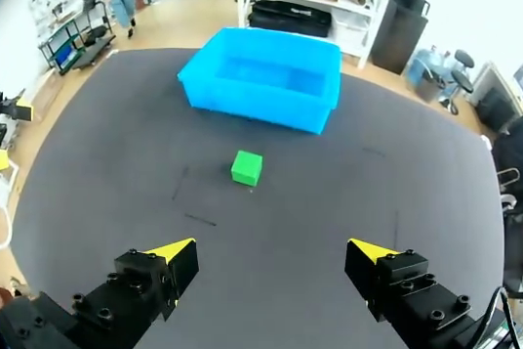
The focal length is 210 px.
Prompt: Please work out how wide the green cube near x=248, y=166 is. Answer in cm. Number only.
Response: 3.5

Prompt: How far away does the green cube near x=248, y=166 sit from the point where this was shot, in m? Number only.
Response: 0.243

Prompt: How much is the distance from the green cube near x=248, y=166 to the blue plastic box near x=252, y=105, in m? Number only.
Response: 0.095

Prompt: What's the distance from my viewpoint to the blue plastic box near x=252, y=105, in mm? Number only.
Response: 280

